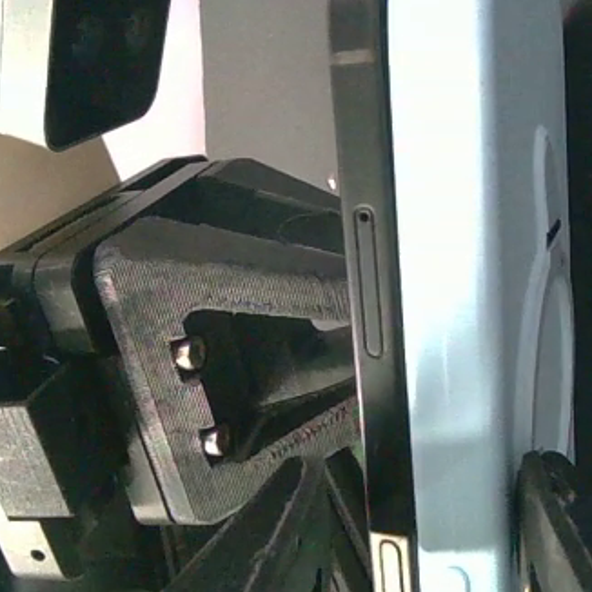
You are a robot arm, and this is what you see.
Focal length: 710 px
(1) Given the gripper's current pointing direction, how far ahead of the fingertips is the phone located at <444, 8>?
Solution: 18 mm.
